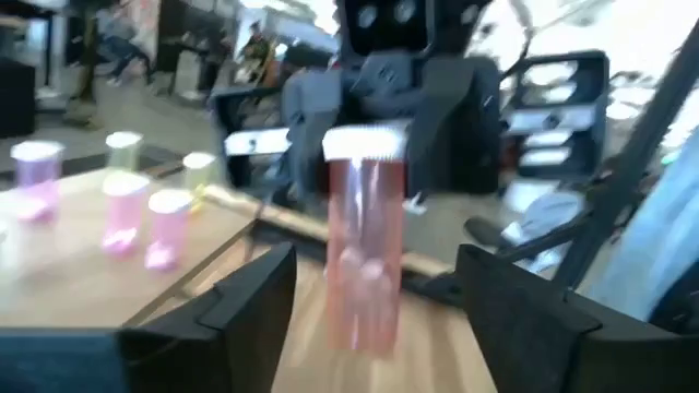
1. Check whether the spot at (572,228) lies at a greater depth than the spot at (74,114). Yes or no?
No
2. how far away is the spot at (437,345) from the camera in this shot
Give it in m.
0.55
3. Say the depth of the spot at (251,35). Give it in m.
5.26
